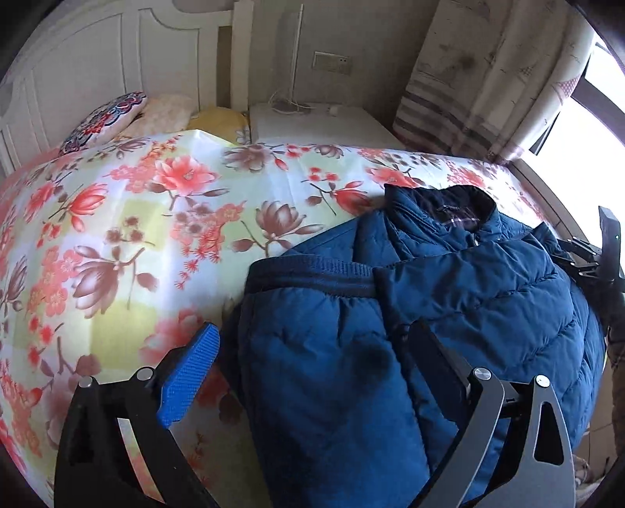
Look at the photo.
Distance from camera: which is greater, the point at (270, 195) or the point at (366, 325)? point at (270, 195)
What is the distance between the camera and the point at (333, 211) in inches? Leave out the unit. 10.4
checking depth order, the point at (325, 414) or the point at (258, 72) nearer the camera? point at (325, 414)
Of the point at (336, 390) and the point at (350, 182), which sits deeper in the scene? point at (350, 182)
